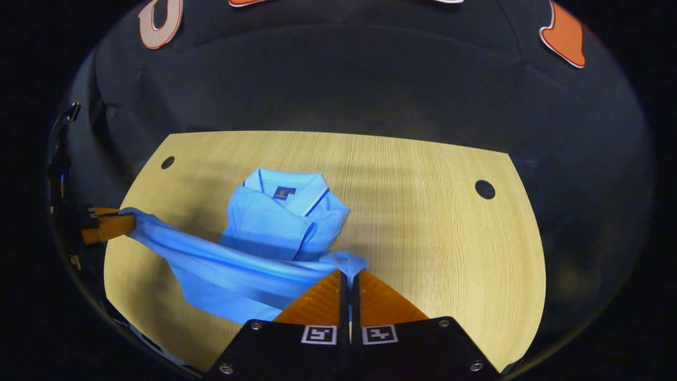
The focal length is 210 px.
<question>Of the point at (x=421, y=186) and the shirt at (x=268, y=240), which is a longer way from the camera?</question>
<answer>That's the point at (x=421, y=186).</answer>
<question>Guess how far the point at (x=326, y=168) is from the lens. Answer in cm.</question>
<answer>43.7 centimeters from the camera.</answer>
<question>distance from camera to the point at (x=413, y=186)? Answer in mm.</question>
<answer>I'd estimate 395 millimeters.</answer>
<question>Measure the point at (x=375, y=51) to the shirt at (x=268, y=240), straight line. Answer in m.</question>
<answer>0.407 meters or so.</answer>
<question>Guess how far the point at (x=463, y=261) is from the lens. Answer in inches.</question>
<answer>11.3 inches or so.</answer>
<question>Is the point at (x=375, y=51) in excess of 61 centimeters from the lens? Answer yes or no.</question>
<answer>No</answer>
